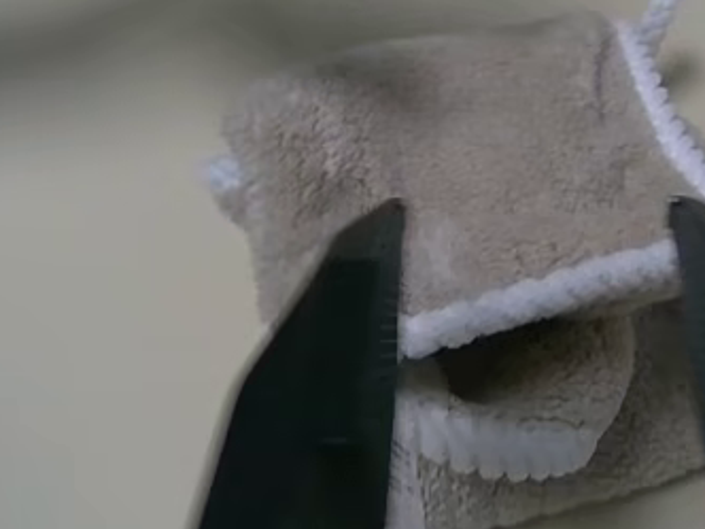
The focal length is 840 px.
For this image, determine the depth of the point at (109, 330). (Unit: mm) about 292 millimeters
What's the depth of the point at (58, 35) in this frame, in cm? about 34.2 centimeters
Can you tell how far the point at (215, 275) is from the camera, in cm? about 29.2 centimeters
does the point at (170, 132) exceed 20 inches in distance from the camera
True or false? false
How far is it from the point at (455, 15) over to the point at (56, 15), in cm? about 16.2 centimeters
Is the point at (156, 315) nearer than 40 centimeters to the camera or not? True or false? true
